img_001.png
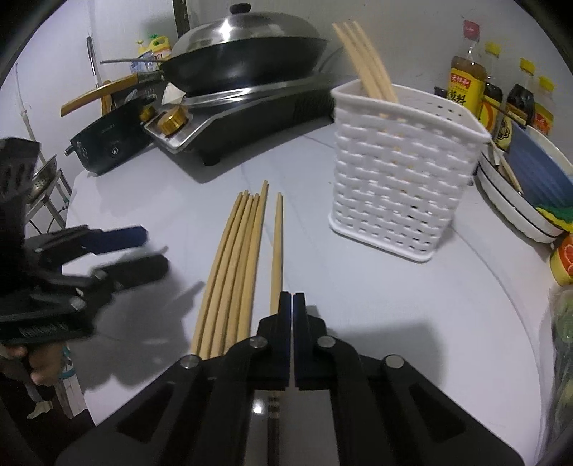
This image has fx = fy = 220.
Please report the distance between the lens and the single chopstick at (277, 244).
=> 18.4 cm
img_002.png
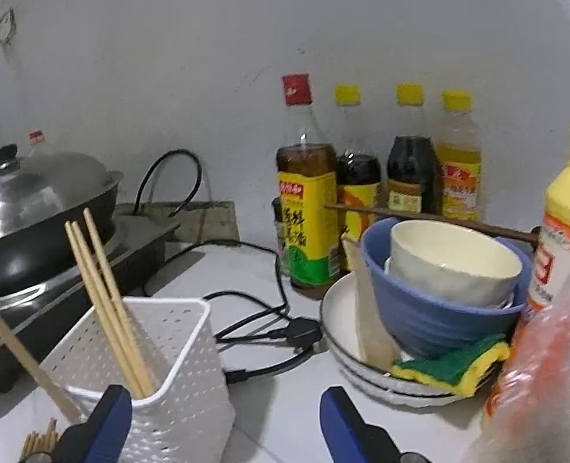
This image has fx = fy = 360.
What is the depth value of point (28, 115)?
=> 72.6 cm
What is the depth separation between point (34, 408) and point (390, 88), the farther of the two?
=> 14.2 cm
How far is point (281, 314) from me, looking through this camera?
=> 40.5 cm
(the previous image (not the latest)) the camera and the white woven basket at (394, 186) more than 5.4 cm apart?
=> Yes
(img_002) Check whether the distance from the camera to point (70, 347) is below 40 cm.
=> Yes
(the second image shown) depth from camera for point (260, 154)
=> 53.7 cm
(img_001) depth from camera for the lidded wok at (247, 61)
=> 22.8 cm
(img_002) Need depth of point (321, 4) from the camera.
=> 40.5 cm
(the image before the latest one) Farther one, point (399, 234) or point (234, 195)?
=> Point (234, 195)
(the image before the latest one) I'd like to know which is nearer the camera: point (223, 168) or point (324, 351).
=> Point (324, 351)
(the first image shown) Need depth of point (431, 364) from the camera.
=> 10.8 cm
